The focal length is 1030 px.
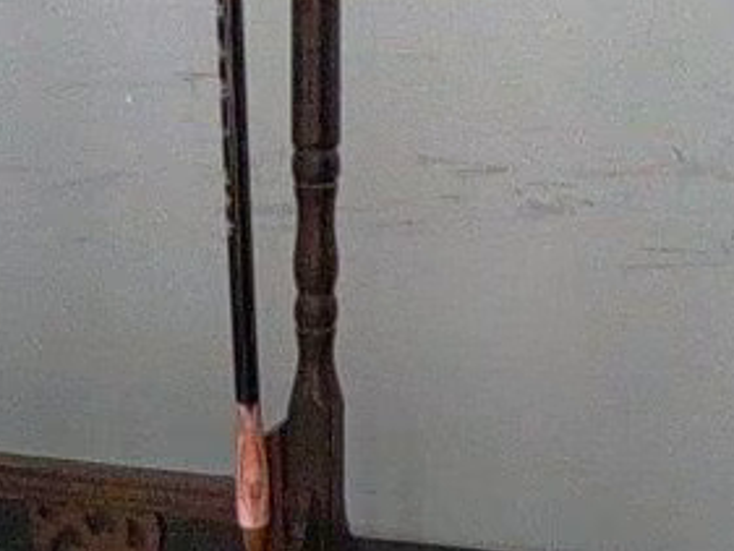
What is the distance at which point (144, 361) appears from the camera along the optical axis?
0.521 m

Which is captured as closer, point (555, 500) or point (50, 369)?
point (555, 500)

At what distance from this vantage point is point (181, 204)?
49.5cm

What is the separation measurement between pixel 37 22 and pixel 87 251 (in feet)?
0.356

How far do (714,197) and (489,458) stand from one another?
0.514 ft

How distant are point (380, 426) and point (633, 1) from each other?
22.1cm

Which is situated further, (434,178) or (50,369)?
(50,369)

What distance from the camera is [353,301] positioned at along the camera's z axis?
48.2 centimetres

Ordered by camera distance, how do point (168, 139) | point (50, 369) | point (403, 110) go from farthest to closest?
1. point (50, 369)
2. point (168, 139)
3. point (403, 110)

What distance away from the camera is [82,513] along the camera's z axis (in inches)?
13.03

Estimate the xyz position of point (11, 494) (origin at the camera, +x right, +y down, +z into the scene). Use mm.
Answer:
(-116, 72, 335)

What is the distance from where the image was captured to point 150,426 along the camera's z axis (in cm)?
52.9

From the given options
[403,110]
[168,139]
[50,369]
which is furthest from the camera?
[50,369]

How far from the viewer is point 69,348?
532 mm

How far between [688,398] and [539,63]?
0.158 m

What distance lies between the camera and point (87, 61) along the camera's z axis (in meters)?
0.492

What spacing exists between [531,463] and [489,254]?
0.101m

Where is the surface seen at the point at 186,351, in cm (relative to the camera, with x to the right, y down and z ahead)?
(-8.9, 3.9, 51.3)

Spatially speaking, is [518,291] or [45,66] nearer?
[518,291]

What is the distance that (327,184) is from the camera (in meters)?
0.285

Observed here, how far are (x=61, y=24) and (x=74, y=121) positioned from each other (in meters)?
0.044

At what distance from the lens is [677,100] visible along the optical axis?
0.421 meters

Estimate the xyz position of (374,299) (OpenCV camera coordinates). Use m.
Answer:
(0.004, 0.012, 0.479)
